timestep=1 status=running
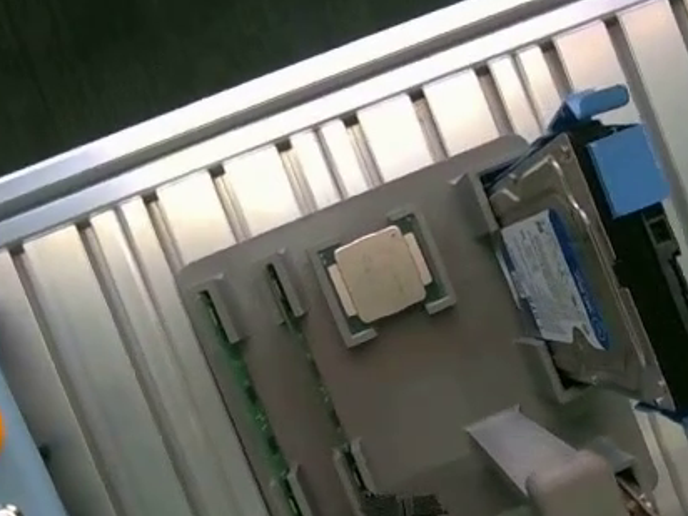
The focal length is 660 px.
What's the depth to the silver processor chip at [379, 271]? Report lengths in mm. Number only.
348

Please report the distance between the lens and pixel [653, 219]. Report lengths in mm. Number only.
215

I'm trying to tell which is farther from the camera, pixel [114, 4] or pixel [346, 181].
pixel [114, 4]

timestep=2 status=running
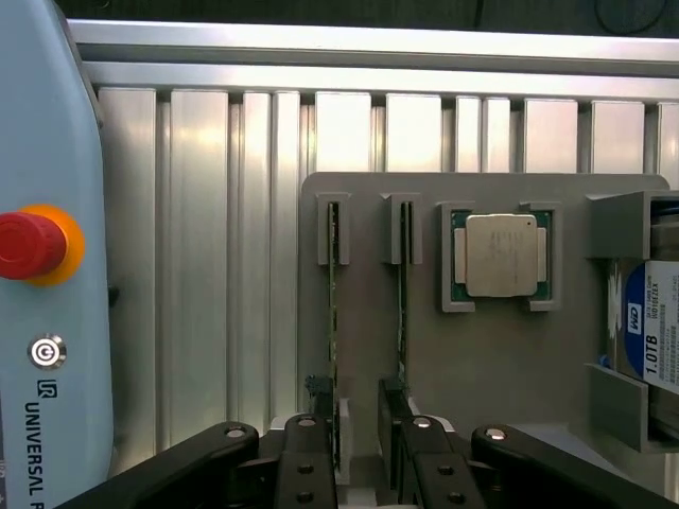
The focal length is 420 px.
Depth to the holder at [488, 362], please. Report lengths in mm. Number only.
231

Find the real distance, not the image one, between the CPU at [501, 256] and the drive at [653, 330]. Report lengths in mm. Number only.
77

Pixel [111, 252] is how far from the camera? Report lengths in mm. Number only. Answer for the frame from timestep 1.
374

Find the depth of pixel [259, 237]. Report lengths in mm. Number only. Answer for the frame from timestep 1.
366

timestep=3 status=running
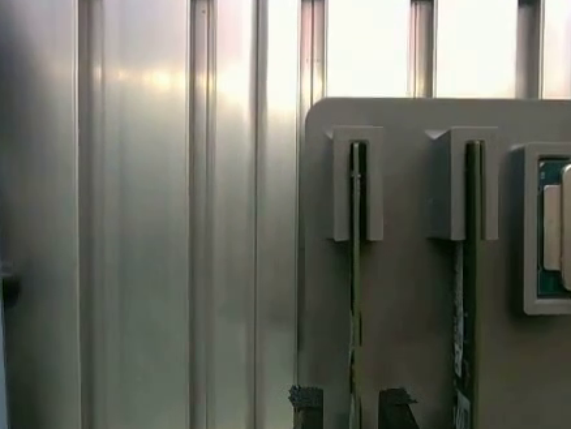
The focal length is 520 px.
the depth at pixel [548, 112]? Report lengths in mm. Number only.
178

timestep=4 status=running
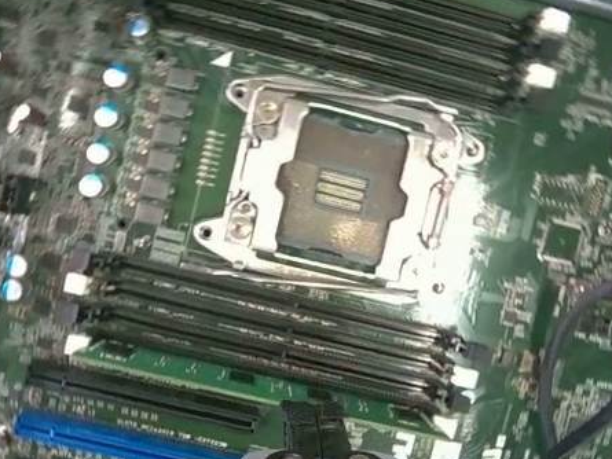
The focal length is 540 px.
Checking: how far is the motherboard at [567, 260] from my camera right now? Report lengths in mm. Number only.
221

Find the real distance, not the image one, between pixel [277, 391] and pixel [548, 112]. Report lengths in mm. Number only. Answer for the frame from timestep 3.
142

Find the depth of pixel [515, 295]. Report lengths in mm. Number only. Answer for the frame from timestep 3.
175

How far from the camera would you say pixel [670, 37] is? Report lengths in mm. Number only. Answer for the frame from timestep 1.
378

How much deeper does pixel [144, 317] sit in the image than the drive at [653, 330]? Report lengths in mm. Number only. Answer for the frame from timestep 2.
35

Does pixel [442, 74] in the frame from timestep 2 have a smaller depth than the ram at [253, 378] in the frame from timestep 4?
Nope

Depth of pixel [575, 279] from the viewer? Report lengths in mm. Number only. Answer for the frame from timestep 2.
233

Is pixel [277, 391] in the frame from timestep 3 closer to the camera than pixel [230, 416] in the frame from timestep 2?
Yep

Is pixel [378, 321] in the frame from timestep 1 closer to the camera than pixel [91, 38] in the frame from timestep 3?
Nope

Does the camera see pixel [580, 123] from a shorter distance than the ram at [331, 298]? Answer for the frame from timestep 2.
Nope

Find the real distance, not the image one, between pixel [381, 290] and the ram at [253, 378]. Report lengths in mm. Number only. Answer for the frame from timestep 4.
60

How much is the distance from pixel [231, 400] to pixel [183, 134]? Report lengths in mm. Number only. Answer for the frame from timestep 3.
99

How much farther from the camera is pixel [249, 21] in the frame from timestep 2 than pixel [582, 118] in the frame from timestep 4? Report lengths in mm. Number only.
840

